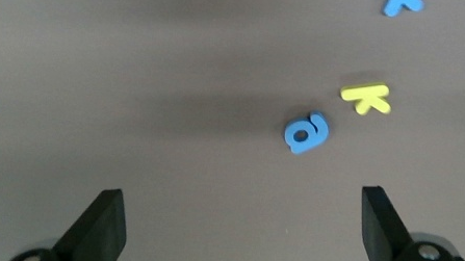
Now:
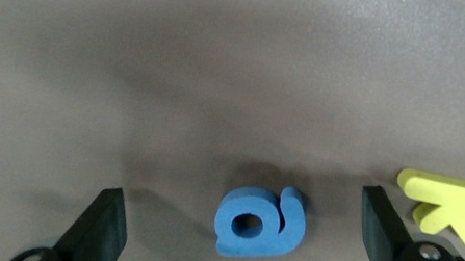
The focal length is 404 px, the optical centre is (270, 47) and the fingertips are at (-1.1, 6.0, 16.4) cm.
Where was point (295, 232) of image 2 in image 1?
[324, 130]
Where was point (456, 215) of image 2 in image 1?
[371, 100]
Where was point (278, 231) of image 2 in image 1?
[315, 133]
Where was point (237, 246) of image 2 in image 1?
[300, 147]
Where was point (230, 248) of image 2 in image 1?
[297, 148]
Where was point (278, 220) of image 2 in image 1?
[313, 128]
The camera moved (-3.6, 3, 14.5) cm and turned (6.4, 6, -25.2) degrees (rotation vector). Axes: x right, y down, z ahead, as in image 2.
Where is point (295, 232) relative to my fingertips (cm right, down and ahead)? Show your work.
Same point in image 1: (324, 130)
Lens distortion: small
With the camera's turn undone = (324, 130) rotated by (-6.4, -6, 25.2) degrees = (232, 183)
Shift in x = 232 − 295 = -63 px
Pixels from centre = 232 − 270 = -38 px
Depth = (focal length × move right − pixels from centre × move ahead) ÷ shift = (404 × (-3.6) − (-38) × 14.5) ÷ (-63) = (-1454.4 − (-551)) ÷ (-63) = -903.4 ÷ (-63) = 14.3 cm
Right of the camera = (x − centre x) × depth ÷ focal length = (295 − 270) × 14.3 ÷ 404 = 0.9 cm
Down from the camera = (y − centre y) × depth ÷ focal length = (232 − 47) × 14.3 ÷ 404 = 6.5 cm
From the fingertips = (right, down, depth) − fingertips = (0.9, 6.5, 14.3) − (-1.1, 6.0, 16.4) = (2.0, 0.5, -2.1) cm
Is that point where the fingertips would close? yes
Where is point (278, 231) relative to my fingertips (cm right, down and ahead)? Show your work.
Same point in image 1: (315, 133)
Lens distortion: small
With the camera's turn undone = (315, 133) rotated by (-6.4, -6, 25.2) degrees = (223, 182)
Shift in x = 223 − 278 = -55 px
Pixels from centre = 223 − 270 = -47 px
Depth = (focal length × move right − pixels from centre × move ahead) ÷ shift = (404 × (-3.6) − (-47) × 14.5) ÷ (-55) = (-1454.4 − (-681.5)) ÷ (-55) = -772.9 ÷ (-55) = 14.1 cm
Right of the camera = (x − centre x) × depth ÷ focal length = (278 − 270) × 14.1 ÷ 404 = 0.3 cm
Down from the camera = (y − centre y) × depth ÷ focal length = (231 − 47) × 14.1 ÷ 404 = 6.4 cm
From the fingertips = (right, down, depth) − fingertips = (0.3, 6.4, 14.1) − (-1.1, 6.0, 16.4) = (1.4, 0.4, -2.3) cm
Is that point where the fingertips would close? yes
